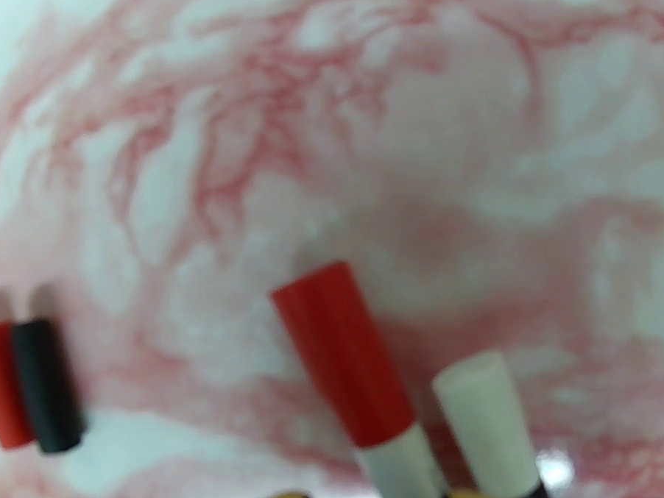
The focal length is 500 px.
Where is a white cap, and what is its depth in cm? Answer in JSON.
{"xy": [485, 422], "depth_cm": 9.7}
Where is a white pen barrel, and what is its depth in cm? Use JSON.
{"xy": [408, 482], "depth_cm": 9.8}
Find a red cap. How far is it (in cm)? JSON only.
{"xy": [341, 356], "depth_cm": 9.7}
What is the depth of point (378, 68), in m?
0.104
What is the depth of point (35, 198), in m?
0.114
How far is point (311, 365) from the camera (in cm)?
9.9
